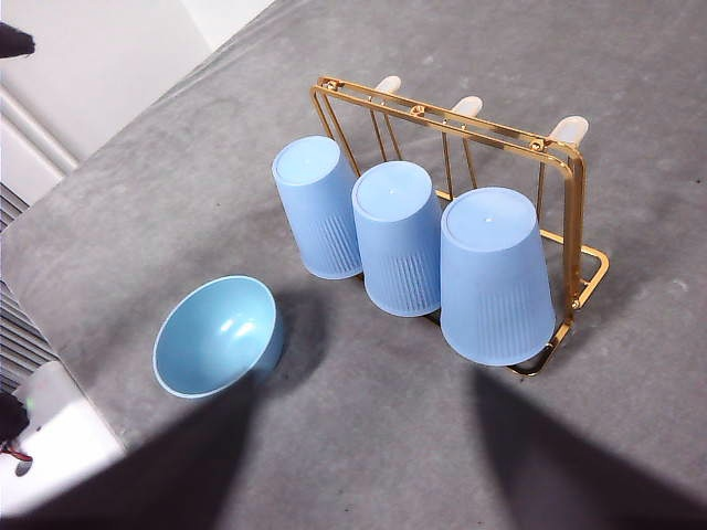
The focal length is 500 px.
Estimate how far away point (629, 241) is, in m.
0.428
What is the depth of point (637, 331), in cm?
38.1
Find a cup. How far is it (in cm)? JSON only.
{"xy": [396, 204], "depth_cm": 33.7}
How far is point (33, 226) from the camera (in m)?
0.772
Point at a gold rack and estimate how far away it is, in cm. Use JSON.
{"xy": [546, 157], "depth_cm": 28.6}
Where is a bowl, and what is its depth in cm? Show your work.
Position in the image: (222, 334)
Endpoints: (199, 287), (230, 385)
Size in pixels = sqrt((230 - 199)^2 + (385 - 287)^2) = 103 px
Real size: about 9.9 cm
Distance from the camera = focal length * real size / size in pixels = 500 * 9.9 / 103 = 48.1 cm
